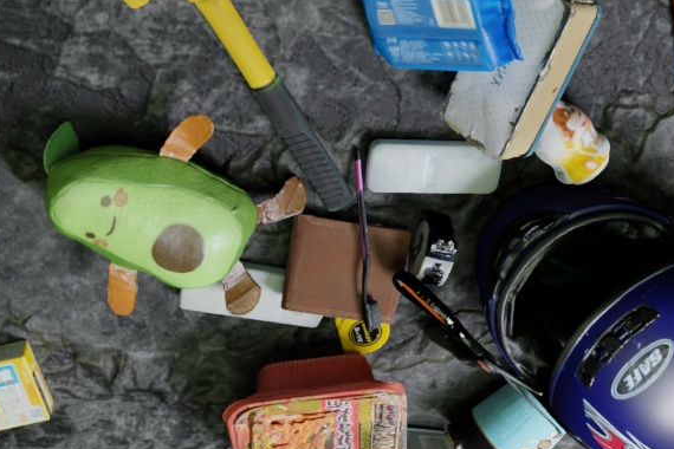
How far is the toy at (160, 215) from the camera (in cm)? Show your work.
Opposite edges: (45, 201), (307, 201)
Actual span: about 24.5 cm
Span in the image = 307 - 45 = 262 px
Focal length: about 1090 px
Depth = focal length * actual span / span in the image = 1090 * 24.5 / 262 = 101.9 cm
